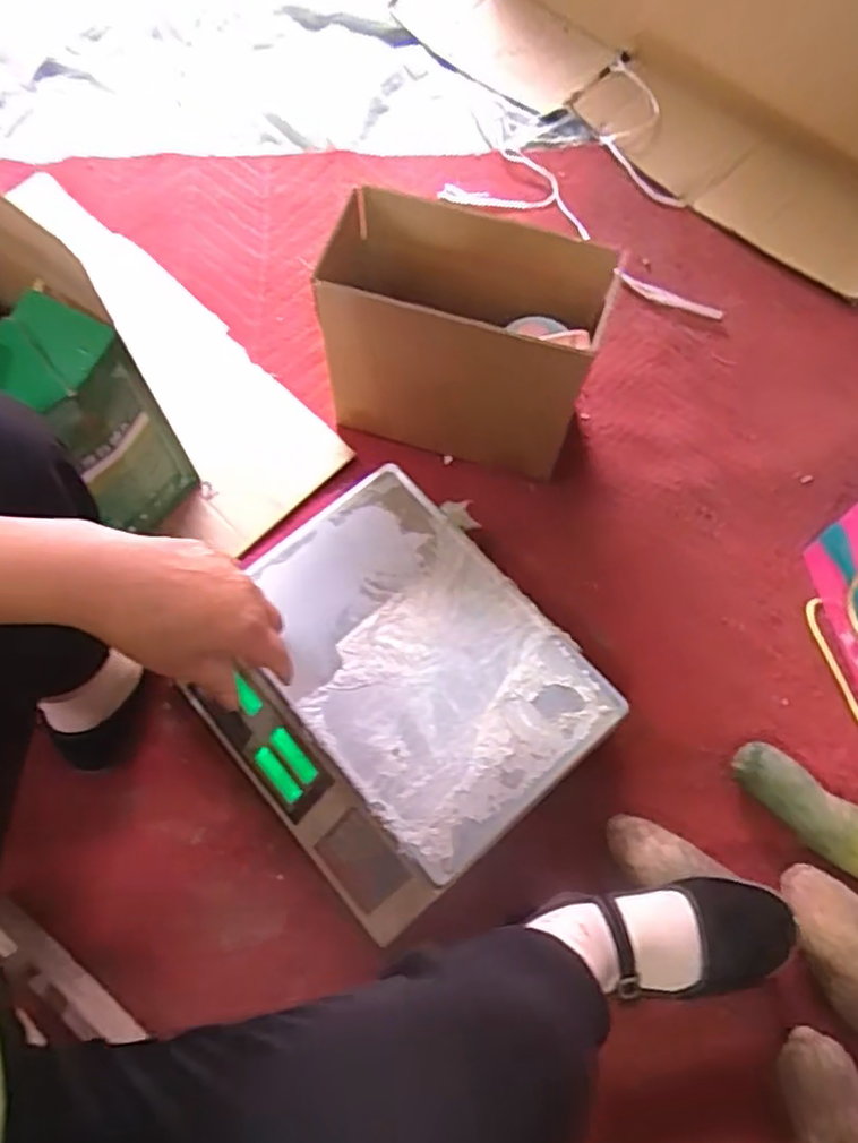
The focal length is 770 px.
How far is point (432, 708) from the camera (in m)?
0.690
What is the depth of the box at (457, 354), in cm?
81.9
